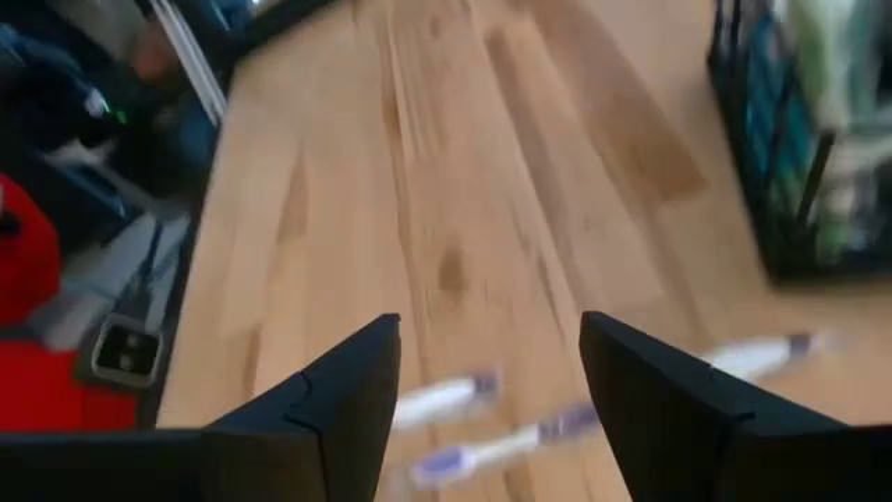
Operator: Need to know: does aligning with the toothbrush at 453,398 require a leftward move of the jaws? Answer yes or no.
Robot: Yes
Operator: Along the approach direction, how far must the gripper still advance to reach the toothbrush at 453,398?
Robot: 9.5 centimetres
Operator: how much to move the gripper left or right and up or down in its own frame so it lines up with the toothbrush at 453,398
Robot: Left by 1.2 centimetres, down by 9.7 centimetres
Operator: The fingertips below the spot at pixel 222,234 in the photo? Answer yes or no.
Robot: Yes
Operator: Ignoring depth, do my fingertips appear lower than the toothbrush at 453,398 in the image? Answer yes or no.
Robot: No
